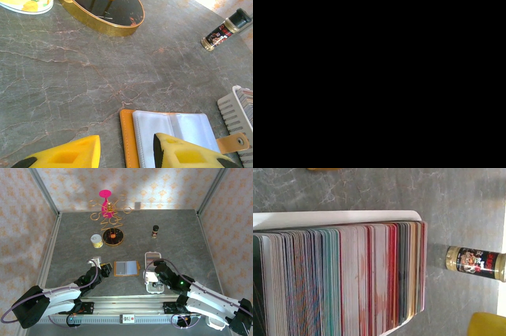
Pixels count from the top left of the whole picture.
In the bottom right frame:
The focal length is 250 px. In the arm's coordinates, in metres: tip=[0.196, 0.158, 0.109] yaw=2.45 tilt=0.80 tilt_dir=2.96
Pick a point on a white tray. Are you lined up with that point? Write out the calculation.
White tray: at (265, 217)
Spot straight below the gripper: (283, 292)
Error right in the image: about -0.004 m
Error up in the image: about 0.038 m
Image right, in the arm's axes = (cos(yaw), sin(yaw)) = (cos(2.45), sin(2.45)) = (-0.770, 0.638)
Image up, in the arm's axes = (-sin(yaw), cos(yaw)) = (-0.638, -0.770)
Move = error right * image right + error up * image up = -0.004 * (-0.770, 0.638) + 0.038 * (-0.638, -0.770) = (-0.021, -0.032) m
New position = tip + move = (0.196, 0.158) + (-0.021, -0.032) = (0.175, 0.126) m
Length of the move = sqrt((-0.021)^2 + (-0.032)^2) = 0.038 m
Lined up (within 0.02 m)? 0.038 >= 0.02, so no
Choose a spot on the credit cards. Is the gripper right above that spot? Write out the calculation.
Credit cards: at (347, 283)
Spot straight below the gripper: (283, 292)
Error right in the image: about 0.046 m
Error up in the image: about -0.005 m (measured parallel to the ground, though from here the point appears above the landing spot)
Image right, in the arm's axes = (cos(yaw), sin(yaw)) = (cos(2.45), sin(2.45)) = (-0.770, 0.638)
Image up, in the arm's axes = (-sin(yaw), cos(yaw)) = (-0.638, -0.770)
Move = error right * image right + error up * image up = 0.046 * (-0.770, 0.638) + (-0.005) * (-0.638, -0.770) = (-0.032, 0.033) m
New position = tip + move = (0.196, 0.158) + (-0.032, 0.033) = (0.164, 0.191) m
Length of the move = sqrt((-0.032)^2 + 0.033^2) = 0.046 m
Lined up (within 0.02 m)? 0.046 >= 0.02, so no
